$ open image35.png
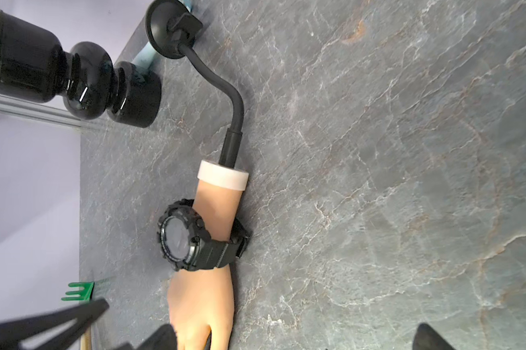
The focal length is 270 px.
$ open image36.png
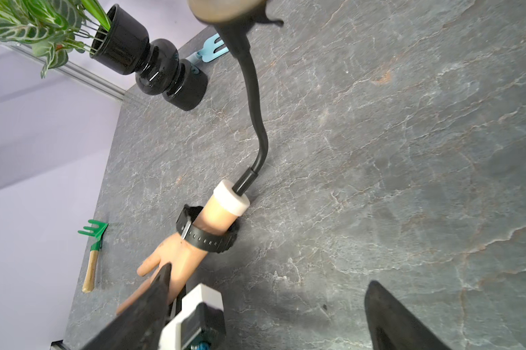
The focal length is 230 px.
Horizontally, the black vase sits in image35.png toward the left.
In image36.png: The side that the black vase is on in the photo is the left.
